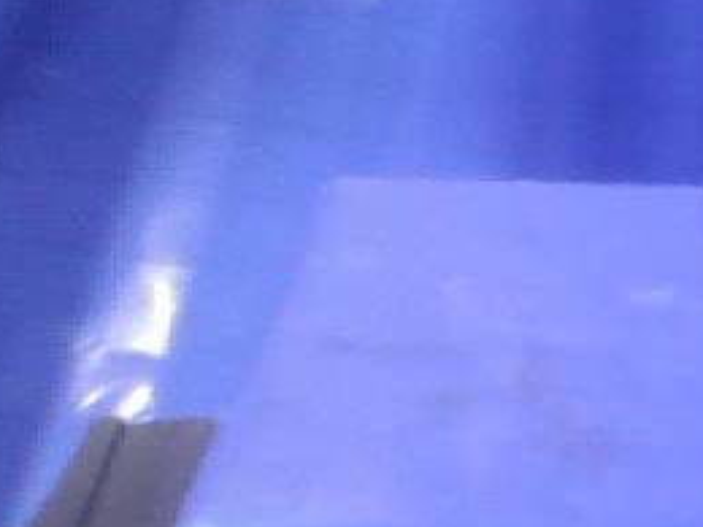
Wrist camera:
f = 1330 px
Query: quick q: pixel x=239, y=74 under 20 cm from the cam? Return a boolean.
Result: False
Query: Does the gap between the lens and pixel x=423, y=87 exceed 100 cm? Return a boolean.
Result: False
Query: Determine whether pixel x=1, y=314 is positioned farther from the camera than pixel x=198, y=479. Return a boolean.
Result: True
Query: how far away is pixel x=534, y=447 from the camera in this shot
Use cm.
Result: It's 7.9 cm away.
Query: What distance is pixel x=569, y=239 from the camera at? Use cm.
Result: Somewhere near 10.7 cm.
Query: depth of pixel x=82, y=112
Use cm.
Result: Depth: 49.2 cm.
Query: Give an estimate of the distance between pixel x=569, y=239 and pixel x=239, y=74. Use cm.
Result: I'd say 40.4 cm.
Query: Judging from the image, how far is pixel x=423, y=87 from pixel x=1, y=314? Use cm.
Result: Straight line: 16.5 cm.
